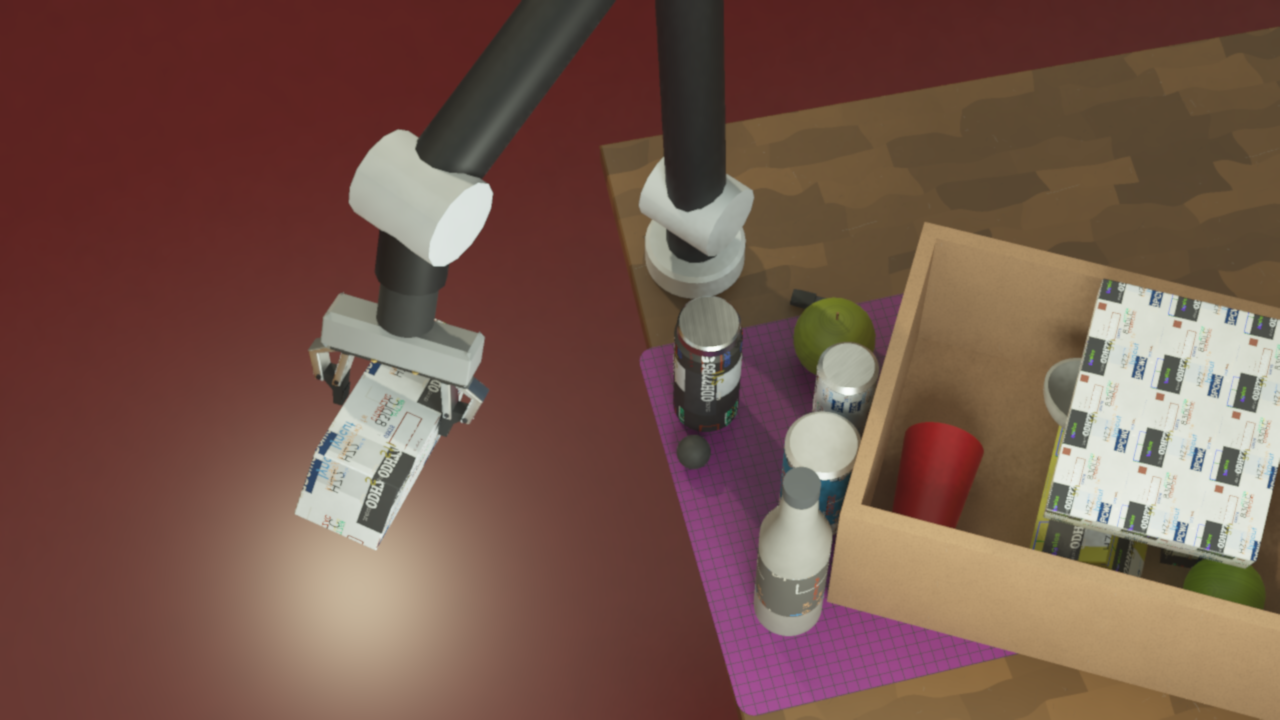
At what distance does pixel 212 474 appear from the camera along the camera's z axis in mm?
2921

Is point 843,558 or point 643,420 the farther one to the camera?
point 643,420

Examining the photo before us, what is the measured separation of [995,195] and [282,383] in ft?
3.555

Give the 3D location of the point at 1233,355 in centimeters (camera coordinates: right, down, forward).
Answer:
(48.8, -0.4, 192.9)

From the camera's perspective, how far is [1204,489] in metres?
1.911

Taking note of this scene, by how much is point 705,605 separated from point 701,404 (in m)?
0.771

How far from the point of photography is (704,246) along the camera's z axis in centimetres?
213.5

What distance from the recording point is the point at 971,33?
10.713ft

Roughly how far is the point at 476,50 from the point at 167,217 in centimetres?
48.8

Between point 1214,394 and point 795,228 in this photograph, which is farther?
point 795,228

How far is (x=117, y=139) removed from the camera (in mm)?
3181

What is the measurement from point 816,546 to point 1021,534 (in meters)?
0.261

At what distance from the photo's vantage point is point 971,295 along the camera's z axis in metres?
2.112

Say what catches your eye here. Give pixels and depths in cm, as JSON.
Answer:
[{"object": "jar", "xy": [707, 364], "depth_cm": 203.7}]

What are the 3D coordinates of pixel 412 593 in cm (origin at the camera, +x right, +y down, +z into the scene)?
(-27.5, 28.2, 283.7)

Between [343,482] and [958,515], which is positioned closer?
[343,482]

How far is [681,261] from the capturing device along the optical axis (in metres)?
2.203

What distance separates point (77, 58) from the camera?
10.668 ft
